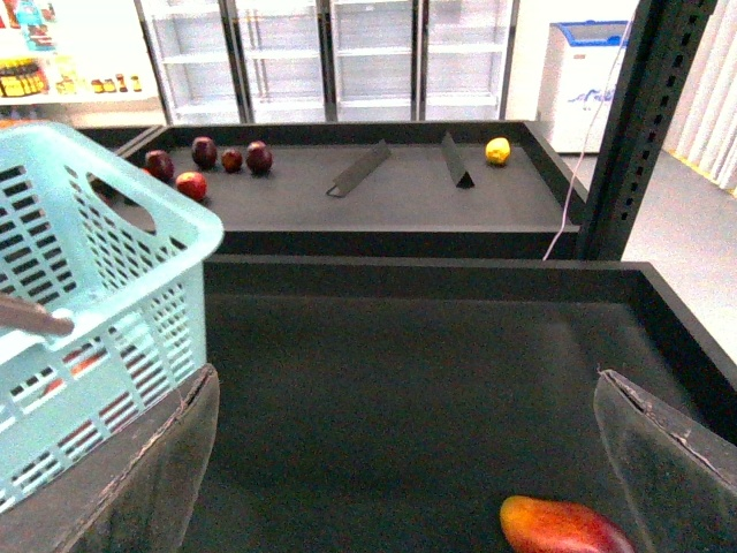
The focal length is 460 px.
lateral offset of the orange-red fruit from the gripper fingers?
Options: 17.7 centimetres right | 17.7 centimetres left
17.7 centimetres right
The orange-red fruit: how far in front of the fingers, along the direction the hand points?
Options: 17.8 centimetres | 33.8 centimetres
17.8 centimetres
